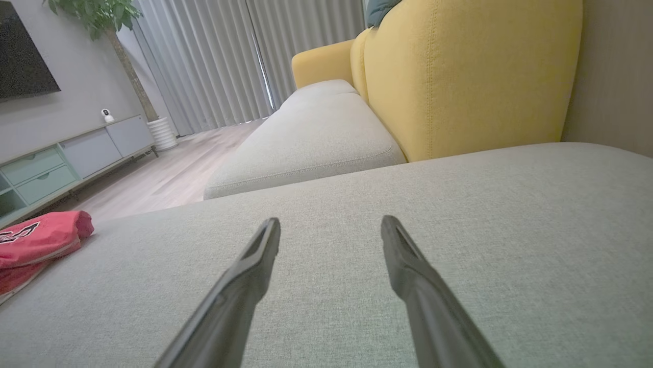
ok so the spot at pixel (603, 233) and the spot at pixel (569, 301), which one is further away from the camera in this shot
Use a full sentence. For the spot at pixel (603, 233) versus the spot at pixel (569, 301), the deeper object is the spot at pixel (603, 233).
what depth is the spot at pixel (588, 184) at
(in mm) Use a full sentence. The spot at pixel (588, 184) has a depth from the camera of 274 mm.
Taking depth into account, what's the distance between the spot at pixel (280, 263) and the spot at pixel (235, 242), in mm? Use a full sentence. In the real scene, the spot at pixel (280, 263) and the spot at pixel (235, 242) are separated by 85 mm, point to point.
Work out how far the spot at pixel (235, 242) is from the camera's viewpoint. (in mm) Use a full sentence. The range from the camera to the spot at pixel (235, 242) is 311 mm.
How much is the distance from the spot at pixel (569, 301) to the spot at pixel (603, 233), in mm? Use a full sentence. The direct distance between the spot at pixel (569, 301) and the spot at pixel (603, 233) works out to 94 mm.
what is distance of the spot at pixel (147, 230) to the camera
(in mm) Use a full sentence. Judging by eye, the spot at pixel (147, 230) is 412 mm from the camera.
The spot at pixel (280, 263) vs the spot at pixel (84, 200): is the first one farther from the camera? Nope
